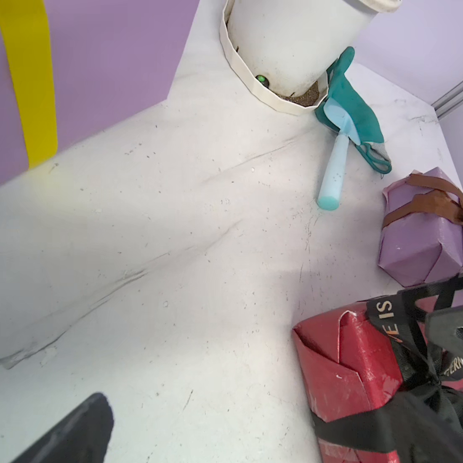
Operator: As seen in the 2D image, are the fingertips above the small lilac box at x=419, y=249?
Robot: no
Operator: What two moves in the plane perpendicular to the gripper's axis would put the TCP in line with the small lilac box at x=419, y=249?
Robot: 18.9 cm right and 6.0 cm down
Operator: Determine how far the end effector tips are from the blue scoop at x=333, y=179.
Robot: 29.3 cm
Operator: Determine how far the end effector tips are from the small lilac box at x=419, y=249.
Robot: 30.3 cm
